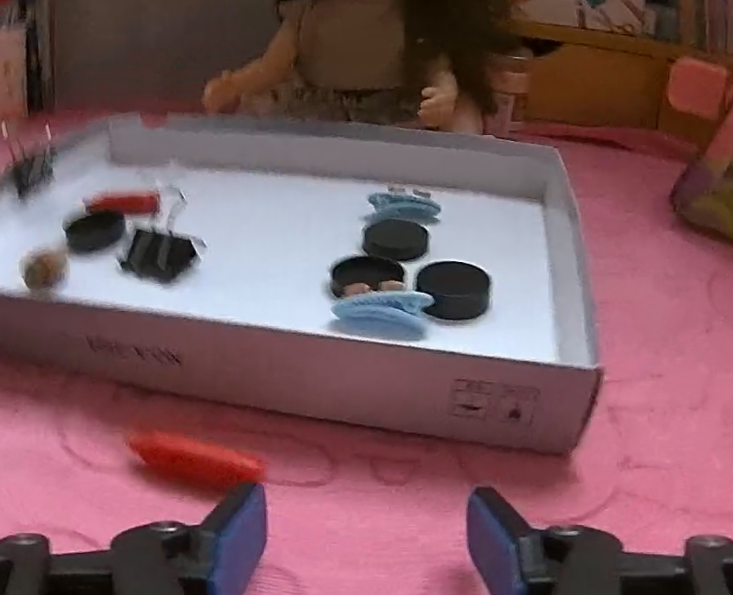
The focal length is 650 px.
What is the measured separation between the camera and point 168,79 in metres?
0.551

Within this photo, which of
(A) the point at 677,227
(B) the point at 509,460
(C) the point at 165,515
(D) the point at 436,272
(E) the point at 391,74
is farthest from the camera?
(E) the point at 391,74

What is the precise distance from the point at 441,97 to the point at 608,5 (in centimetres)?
20.4

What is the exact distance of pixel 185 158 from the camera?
16.44 inches

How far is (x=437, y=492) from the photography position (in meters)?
0.191

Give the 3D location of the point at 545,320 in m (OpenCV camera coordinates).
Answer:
(0.076, 0.009, 0.272)

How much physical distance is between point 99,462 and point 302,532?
7.2 centimetres

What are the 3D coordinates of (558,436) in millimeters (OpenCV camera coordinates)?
(61, 44, 199)

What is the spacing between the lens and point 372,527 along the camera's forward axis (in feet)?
0.587

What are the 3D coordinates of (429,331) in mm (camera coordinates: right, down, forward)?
(25, 14, 263)

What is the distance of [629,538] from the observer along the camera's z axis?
6.85 inches

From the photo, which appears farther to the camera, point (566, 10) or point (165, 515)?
point (566, 10)

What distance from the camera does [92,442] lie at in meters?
0.201

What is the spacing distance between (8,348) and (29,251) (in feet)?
0.325

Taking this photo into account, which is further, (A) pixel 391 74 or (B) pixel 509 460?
(A) pixel 391 74

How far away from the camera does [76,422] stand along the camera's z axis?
0.207m

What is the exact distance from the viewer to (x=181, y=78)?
1.802ft

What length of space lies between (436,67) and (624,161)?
0.535ft

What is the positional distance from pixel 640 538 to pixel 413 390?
0.084 m

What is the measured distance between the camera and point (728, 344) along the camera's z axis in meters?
0.263

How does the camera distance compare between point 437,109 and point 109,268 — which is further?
point 437,109

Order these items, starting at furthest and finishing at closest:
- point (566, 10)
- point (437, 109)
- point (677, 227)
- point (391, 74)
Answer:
point (566, 10) > point (391, 74) > point (437, 109) > point (677, 227)

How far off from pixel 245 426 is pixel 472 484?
0.076 metres
